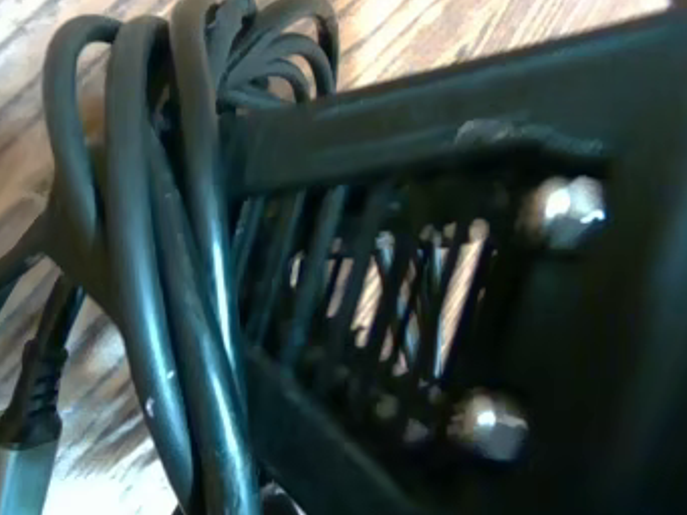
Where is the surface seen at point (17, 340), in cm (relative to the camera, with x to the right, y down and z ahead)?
(-6.5, 1.6, 12.1)

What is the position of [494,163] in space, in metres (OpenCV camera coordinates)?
(0.015, -0.009, 0.068)

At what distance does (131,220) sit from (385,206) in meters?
0.029

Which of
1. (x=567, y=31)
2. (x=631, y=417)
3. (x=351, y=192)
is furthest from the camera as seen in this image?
(x=567, y=31)

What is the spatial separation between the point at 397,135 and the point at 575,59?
18 millimetres

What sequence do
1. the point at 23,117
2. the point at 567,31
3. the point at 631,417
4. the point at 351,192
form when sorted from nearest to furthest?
the point at 631,417
the point at 351,192
the point at 23,117
the point at 567,31

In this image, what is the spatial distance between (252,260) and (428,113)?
0.094 feet

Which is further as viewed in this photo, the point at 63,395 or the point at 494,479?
the point at 63,395

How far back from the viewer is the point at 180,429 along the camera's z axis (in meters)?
0.071

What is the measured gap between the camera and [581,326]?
0.061 metres

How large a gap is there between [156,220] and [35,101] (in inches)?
2.53

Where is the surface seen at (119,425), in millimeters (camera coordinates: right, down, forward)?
(-50, 38, 141)

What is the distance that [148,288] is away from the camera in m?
0.073

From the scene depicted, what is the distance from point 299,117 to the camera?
0.080 meters

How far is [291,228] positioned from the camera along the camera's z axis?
0.082 m

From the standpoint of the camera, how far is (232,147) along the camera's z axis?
85 mm

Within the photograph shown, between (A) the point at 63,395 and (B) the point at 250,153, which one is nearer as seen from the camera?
(B) the point at 250,153

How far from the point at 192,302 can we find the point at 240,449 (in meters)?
0.018

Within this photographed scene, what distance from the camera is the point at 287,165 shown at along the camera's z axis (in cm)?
7.9

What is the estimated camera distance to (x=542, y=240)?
0.210 feet

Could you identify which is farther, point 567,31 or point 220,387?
point 567,31

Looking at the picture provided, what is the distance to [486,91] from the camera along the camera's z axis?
0.068 meters
